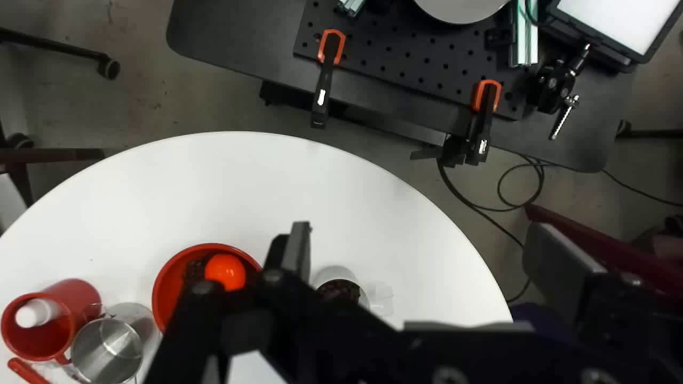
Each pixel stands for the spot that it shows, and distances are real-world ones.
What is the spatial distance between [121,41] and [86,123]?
1.068ft

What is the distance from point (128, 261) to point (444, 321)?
1.634 feet

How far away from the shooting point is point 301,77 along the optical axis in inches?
20.06

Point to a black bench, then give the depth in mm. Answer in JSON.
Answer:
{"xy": [229, 32], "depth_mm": 507}

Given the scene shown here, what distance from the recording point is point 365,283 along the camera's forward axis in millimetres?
612

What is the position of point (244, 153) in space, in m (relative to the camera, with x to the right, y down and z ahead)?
(-0.147, -0.060, 0.588)

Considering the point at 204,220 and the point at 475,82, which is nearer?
the point at 475,82

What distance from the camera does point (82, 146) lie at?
4.716 feet

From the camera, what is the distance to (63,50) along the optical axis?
1.283 metres

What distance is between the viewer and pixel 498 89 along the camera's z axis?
48.6 centimetres

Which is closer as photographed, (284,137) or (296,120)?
(284,137)

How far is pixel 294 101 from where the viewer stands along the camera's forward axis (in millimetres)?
1386

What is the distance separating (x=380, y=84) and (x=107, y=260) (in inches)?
19.05

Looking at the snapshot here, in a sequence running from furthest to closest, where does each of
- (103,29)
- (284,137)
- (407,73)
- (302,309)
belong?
(103,29) → (284,137) → (407,73) → (302,309)

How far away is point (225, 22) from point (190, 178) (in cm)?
22.9

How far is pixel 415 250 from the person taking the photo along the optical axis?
0.608m

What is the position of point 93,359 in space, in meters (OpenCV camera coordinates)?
(-0.346, 0.230, 0.545)

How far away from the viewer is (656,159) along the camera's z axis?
1.436m
